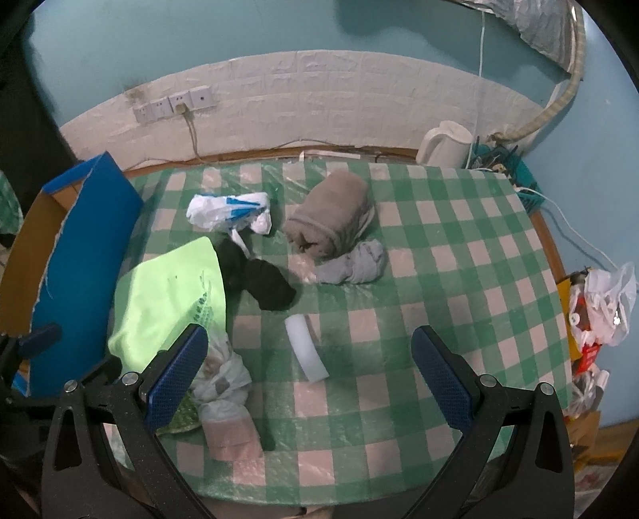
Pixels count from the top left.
Depth reading at the spot at pixel (475,197)? Answer in cm.
Answer: 31 cm
Depth reading at the spot at pixel (195,387)? Answer in cm.
Answer: 17 cm
Depth reading at the spot at pixel (477,251)? Answer in cm.
Answer: 28 cm
Depth reading at the spot at pixel (130,129)? Answer in cm.
Answer: 70 cm
Depth reading at the spot at pixel (342,343)? Answer in cm.
Answer: 24 cm
